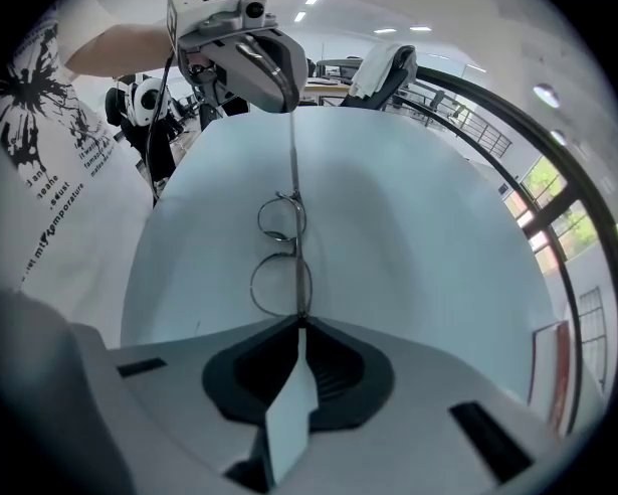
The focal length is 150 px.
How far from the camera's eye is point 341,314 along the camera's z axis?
128 millimetres

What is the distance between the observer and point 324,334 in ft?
0.263

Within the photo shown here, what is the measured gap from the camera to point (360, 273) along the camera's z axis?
147mm

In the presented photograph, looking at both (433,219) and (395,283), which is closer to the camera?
(395,283)

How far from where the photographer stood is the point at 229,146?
0.266 m

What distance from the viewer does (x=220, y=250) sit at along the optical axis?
0.154 m

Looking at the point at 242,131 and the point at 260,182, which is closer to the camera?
the point at 260,182

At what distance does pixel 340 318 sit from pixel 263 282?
0.256ft

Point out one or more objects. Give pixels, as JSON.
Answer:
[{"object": "glasses", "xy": [281, 253]}]

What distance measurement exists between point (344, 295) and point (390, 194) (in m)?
0.168

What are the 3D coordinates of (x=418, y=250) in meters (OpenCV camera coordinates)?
(0.133, 0.004, 0.161)

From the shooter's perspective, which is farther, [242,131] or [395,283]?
[242,131]

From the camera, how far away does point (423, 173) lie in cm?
24.4

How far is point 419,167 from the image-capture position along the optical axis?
0.255m

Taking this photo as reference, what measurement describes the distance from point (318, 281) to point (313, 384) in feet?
0.296

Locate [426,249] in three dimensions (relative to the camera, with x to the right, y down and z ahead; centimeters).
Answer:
(14.6, 0.2, 16.2)

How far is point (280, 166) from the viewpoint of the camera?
0.228 meters

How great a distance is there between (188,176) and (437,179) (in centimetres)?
48.7
